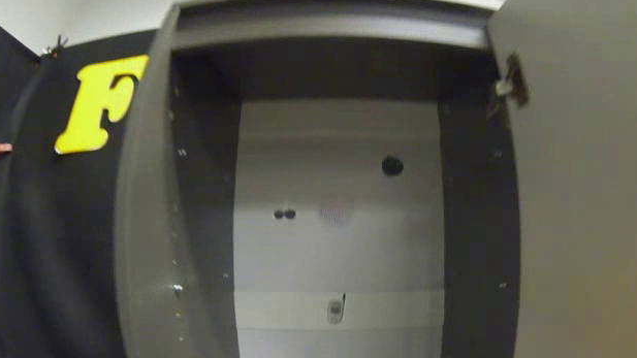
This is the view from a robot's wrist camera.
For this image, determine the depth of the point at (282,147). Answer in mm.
About 603 millimeters.
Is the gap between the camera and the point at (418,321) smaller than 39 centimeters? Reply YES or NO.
NO
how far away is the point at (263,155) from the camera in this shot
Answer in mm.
Its depth is about 601 millimeters.
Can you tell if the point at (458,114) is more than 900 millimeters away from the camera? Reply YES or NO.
NO
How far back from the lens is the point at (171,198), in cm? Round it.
Its depth is about 36 centimeters.
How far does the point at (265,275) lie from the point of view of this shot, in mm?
I'd say 549 millimeters.
